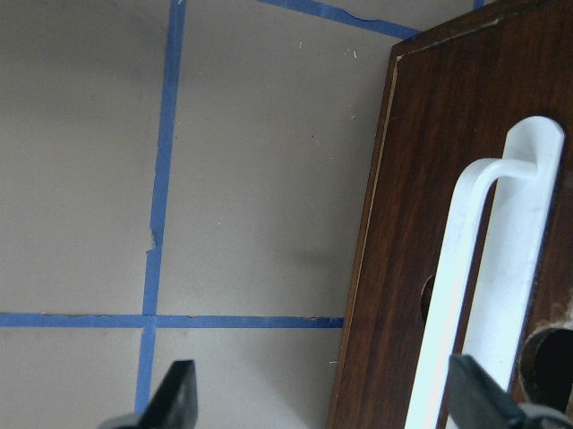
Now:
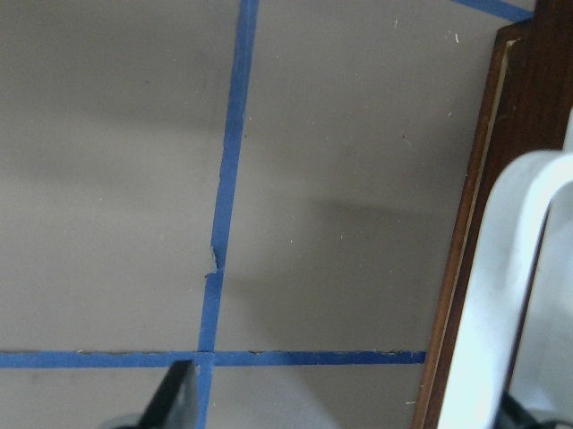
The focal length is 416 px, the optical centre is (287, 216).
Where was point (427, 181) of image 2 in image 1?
[336, 173]
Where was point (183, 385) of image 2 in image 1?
on the gripper
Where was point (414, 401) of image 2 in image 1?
[335, 361]
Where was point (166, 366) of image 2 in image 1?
[115, 327]
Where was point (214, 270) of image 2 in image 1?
[153, 247]
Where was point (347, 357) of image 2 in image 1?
[273, 322]
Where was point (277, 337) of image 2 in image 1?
[211, 304]
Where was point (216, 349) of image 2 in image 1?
[157, 313]
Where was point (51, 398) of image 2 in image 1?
[20, 351]
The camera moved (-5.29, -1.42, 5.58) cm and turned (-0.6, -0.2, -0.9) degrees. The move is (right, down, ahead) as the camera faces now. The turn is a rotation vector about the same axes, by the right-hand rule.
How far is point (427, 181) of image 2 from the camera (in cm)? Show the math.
In image 1: (336, 173)
Lens distortion: small
Without the rotation = (336, 173) rotated by (0.6, 0.2, 0.9) degrees = (338, 169)
Shift in x = 338 − 427 = -89 px
Pixels from centre = 338 − 287 = 51 px
Depth = (focal length × move right − pixels from centre × move ahead) / shift = (416 × (-5.29) − 51 × 5.58) / (-89) = (-2200.64 − 284.58) / (-89) = -2485.22 / (-89) = 27.9 cm
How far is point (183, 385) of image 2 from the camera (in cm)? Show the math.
In image 1: it moves with the camera, so can't triangulate
Depth ≈ 12.8 cm
